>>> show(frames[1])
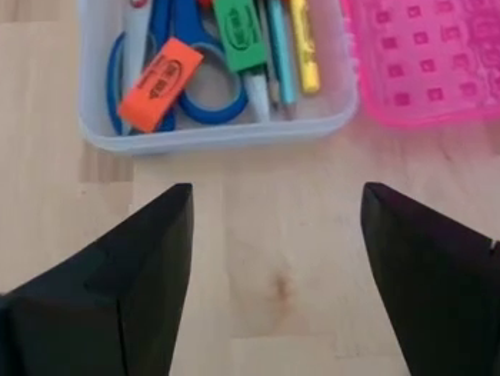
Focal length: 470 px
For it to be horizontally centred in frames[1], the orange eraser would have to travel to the right.
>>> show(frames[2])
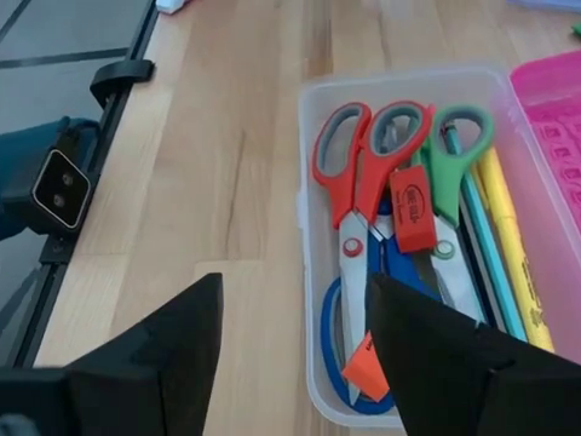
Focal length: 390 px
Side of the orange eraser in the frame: right.
